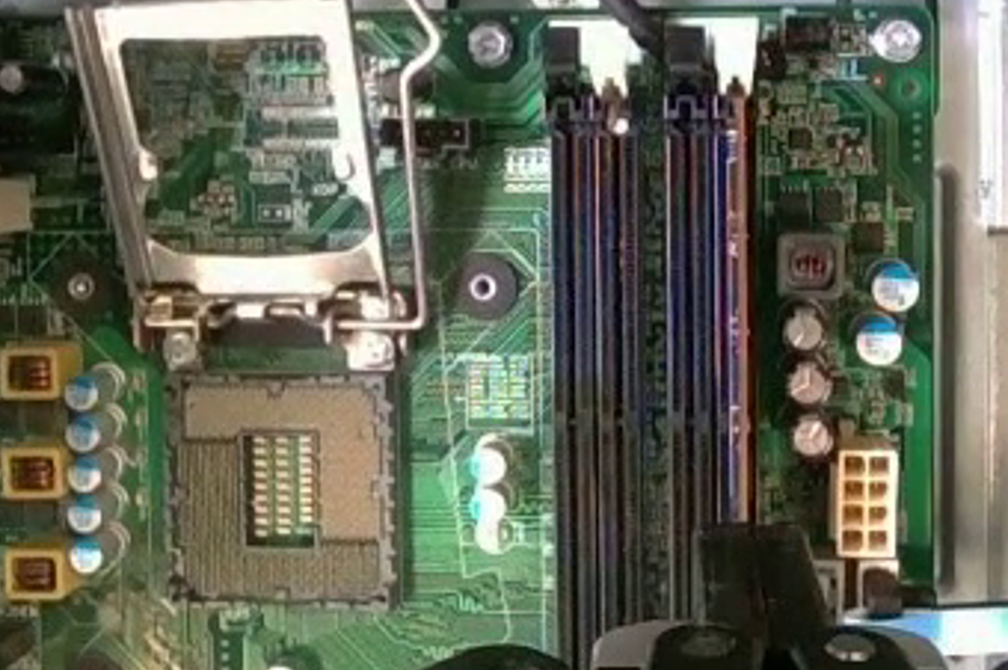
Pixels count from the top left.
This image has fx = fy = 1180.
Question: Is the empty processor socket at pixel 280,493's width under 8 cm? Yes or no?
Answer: Yes

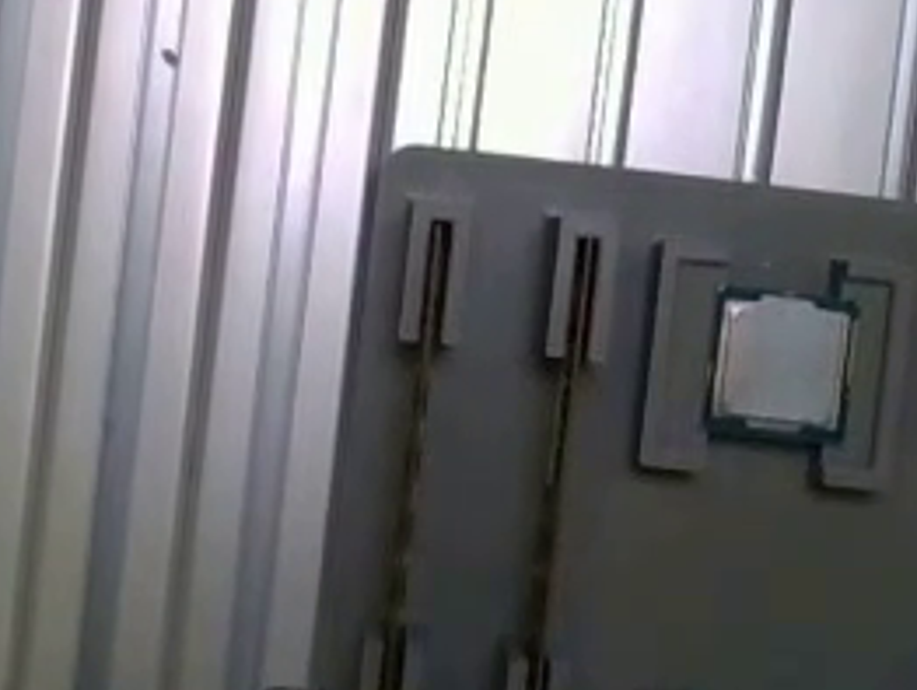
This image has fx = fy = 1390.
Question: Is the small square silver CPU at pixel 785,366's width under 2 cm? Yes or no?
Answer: No

